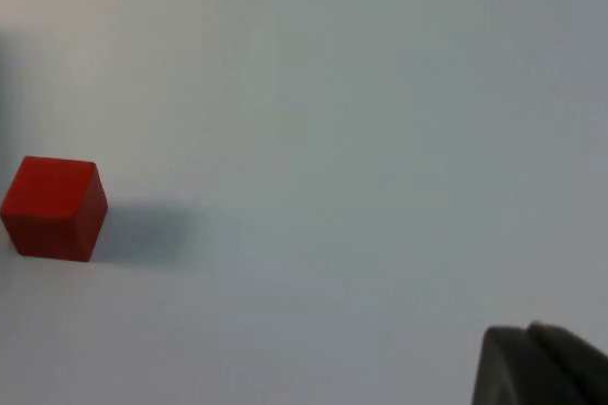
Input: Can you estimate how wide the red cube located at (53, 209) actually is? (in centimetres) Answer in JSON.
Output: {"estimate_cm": 7.2}
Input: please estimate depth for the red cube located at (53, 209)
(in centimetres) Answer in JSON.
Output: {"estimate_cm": 42.0}
